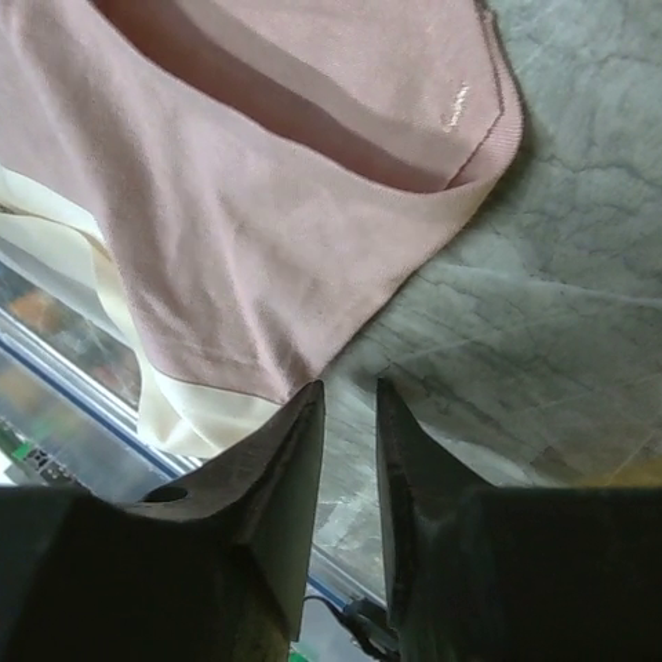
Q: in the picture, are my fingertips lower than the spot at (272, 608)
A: no
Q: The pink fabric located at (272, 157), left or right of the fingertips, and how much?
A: 0.5 inches to the left
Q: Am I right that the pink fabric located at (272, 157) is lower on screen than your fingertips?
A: no
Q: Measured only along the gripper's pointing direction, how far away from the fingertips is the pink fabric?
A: 0.4 inches
